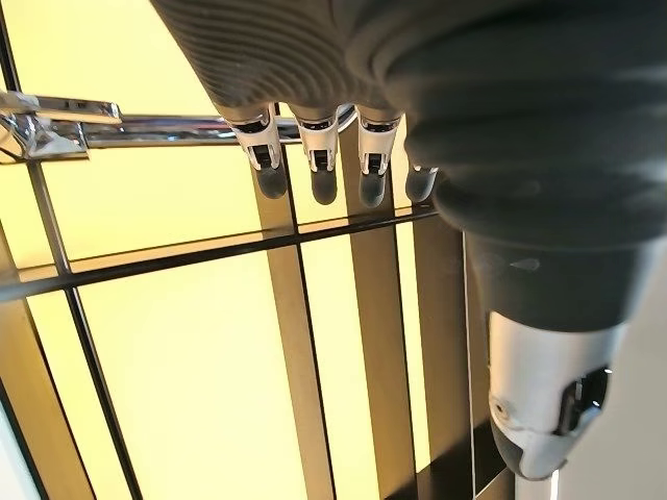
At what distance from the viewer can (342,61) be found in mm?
67

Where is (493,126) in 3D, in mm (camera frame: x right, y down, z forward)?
(22, -20, 47)

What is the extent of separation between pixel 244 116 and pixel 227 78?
0.025m

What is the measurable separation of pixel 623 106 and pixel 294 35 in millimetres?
54

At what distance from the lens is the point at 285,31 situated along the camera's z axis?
61 mm

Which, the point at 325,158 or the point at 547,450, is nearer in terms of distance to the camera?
the point at 547,450

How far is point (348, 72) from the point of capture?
0.071 metres

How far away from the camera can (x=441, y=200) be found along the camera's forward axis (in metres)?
0.061

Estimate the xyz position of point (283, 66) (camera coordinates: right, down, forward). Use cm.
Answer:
(-1.2, -4.4, 7.0)

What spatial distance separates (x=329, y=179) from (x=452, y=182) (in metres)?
0.115

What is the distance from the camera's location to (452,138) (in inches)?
2.03

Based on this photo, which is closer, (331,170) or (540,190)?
(540,190)

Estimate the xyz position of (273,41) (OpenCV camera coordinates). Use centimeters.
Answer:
(-1.3, -4.4, 6.4)

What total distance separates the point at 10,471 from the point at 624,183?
1.166 feet

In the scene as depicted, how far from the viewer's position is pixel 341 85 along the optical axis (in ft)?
0.254

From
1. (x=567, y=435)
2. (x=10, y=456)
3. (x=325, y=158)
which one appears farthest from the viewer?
(x=10, y=456)

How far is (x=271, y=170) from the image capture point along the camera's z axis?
0.155 metres

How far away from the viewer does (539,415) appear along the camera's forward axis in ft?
0.202

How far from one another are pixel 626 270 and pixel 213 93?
9.5 centimetres

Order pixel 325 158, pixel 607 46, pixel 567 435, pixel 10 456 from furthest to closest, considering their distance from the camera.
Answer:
pixel 10 456, pixel 325 158, pixel 567 435, pixel 607 46

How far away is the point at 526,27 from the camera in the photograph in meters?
0.039

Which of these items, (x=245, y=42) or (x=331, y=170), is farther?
(x=331, y=170)

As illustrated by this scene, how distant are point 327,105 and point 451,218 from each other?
5.1cm
